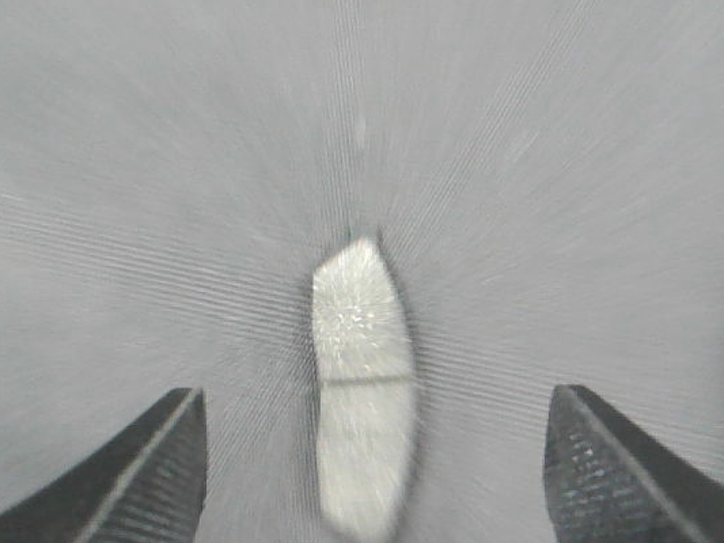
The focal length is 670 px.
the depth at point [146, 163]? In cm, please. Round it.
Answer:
29 centimeters
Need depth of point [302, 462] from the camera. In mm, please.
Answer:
260 millimeters
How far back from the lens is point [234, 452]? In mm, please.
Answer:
264 millimeters
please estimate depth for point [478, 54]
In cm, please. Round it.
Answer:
28 centimeters
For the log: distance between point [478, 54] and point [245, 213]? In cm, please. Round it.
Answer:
12 centimeters
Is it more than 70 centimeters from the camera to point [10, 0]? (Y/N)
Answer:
N
